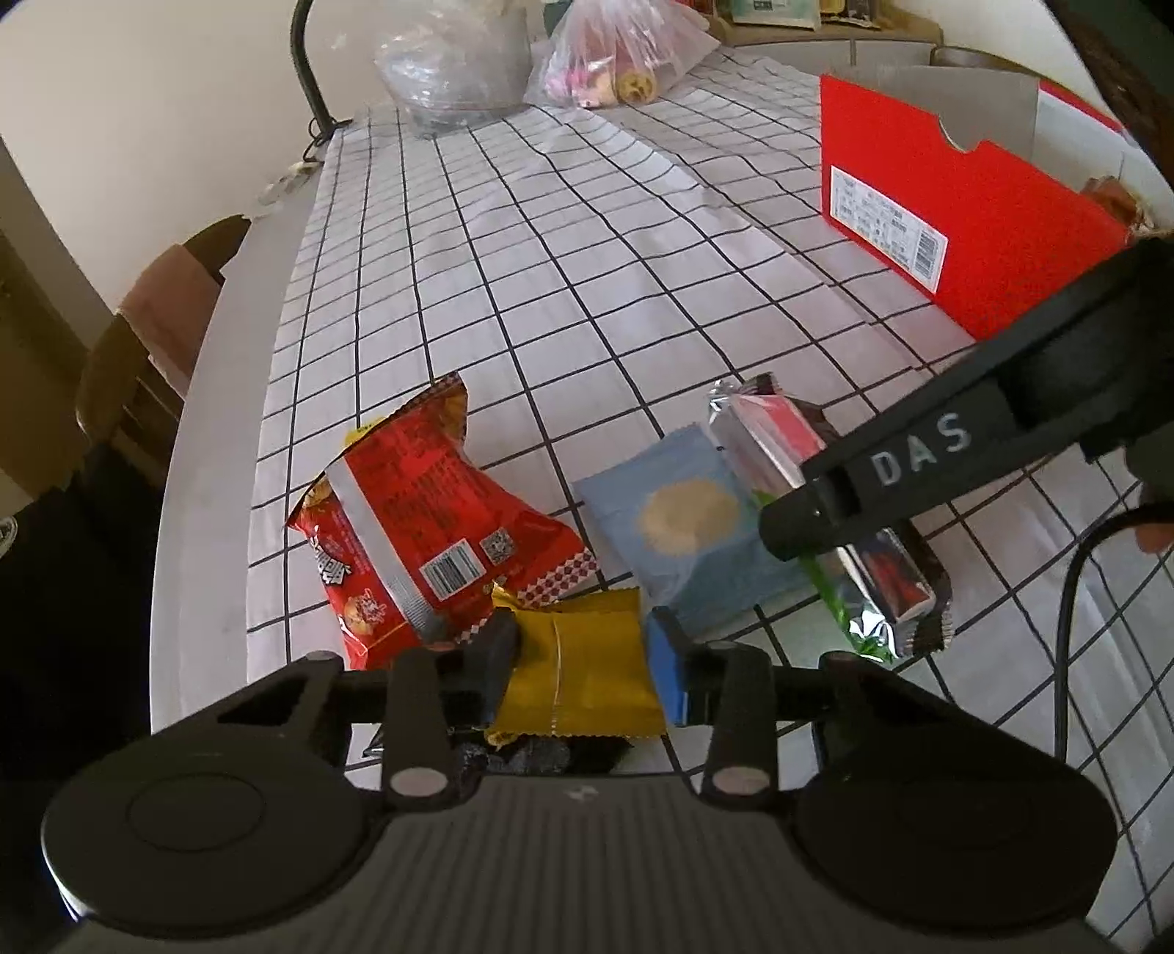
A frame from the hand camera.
Input: What's the depth of the red chip bag in this frame?
Output: 18.6 cm.
Input: Is the pale blue packet at [731, 574]'s width under 9 cm? Answer yes or no.
Output: Yes.
Input: Is it the pale blue packet at [731, 574] or the red box that's farther from the camera?
Output: The red box.
Input: What's the depth of the yellow packet at [580, 677] in this frame?
Output: 13.9 cm.
